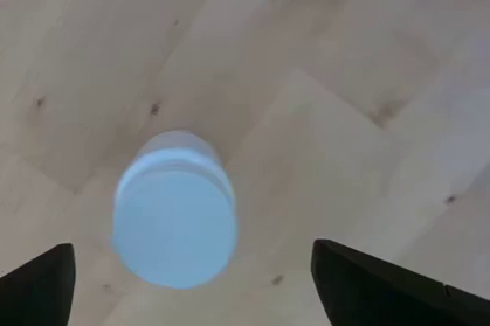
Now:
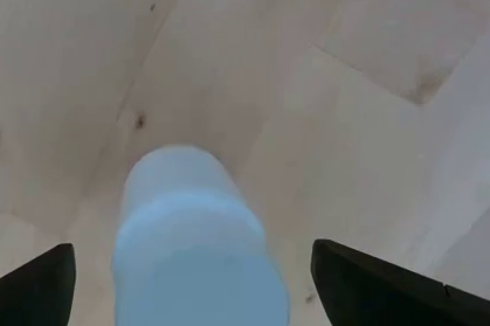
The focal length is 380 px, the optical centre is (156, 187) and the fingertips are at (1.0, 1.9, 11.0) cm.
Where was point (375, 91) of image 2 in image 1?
[346, 112]
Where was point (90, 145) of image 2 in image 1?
[112, 122]
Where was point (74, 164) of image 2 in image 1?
[97, 135]
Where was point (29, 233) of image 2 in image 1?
[51, 187]
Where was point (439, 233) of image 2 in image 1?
[390, 238]
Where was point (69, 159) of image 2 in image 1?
[93, 131]
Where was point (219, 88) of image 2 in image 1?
[222, 90]
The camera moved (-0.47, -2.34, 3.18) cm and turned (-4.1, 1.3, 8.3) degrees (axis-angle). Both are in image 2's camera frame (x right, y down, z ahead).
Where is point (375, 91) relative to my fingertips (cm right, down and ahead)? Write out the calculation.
Match in image 1: (346, 112)
Lens distortion: small
Without the rotation = (346, 112) rotated by (4.1, -1.3, -8.3) degrees = (324, 58)
Disparity in x = 324 - 375 = -51 px
Pixels from centre = 324 - 156 = 168 px
Depth = (focal length * move right - pixels from centre * move ahead) / disparity = (380 * (-0.47) - 168 * 3.18) / (-51) = (-178.6 - 534.24) / (-51) = -712.84 / (-51) = 14.0 cm
Right of the camera = (x - centre x) * depth / focal length = (375 - 156) * 14.0 / 380 = 8.1 cm
Down from the camera = (y - centre y) * depth / focal length = (91 - 187) * 14.0 / 380 = -3.5 cm
Offset = (right, down, depth) - fingertips = (8.1, -3.5, 14.0) - (1.0, 1.9, 11.0) = (7.1, -5.4, 3.0) cm
Would the fingertips close on that exact spot? no
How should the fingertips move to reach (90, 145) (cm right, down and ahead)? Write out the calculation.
Match in image 1: (112, 122)
Lens distortion: small
Without the rotation = (112, 122) rotated by (4.1, -1.3, -8.3) degrees = (91, 101)
Disparity in y = 101 - 145 = -44 px
Pixels from centre = 101 - 187 = -86 px
Depth = (focal length * move down - pixels from centre * move ahead) / disparity = (380 * (-2.34) - (-86) * 3.18) / (-44) = (-889.2 - (-273.48)) / (-44) = -615.72 / (-44) = 14.0 cm
Right of the camera = (x - centre x) * depth / focal length = (90 - 156) * 14.0 / 380 = -2.4 cm
Down from the camera = (y - centre y) * depth / focal length = (145 - 187) * 14.0 / 380 = -1.5 cm
Offset = (right, down, depth) - fingertips = (-2.4, -1.5, 14.0) - (1.0, 1.9, 11.0) = (-3.4, -3.4, 3.0) cm
Would the fingertips close on that exact spot? no
